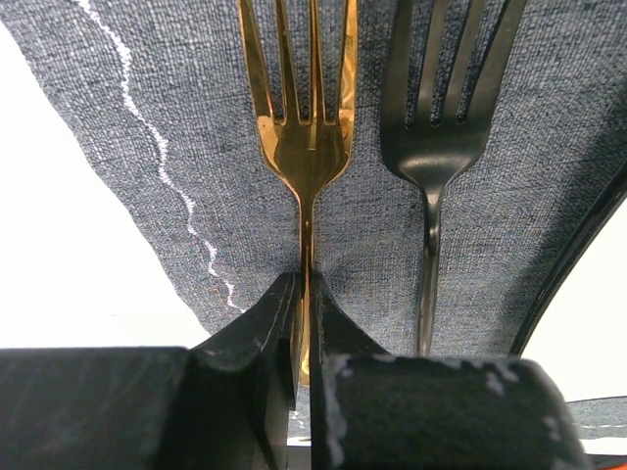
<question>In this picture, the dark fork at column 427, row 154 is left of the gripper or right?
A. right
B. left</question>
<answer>A. right</answer>
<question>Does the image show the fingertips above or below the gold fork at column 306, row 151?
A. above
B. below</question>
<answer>B. below</answer>
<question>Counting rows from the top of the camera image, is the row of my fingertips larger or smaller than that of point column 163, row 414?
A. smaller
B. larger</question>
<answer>A. smaller</answer>
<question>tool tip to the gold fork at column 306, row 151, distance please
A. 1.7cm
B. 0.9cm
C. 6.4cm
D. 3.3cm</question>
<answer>C. 6.4cm</answer>
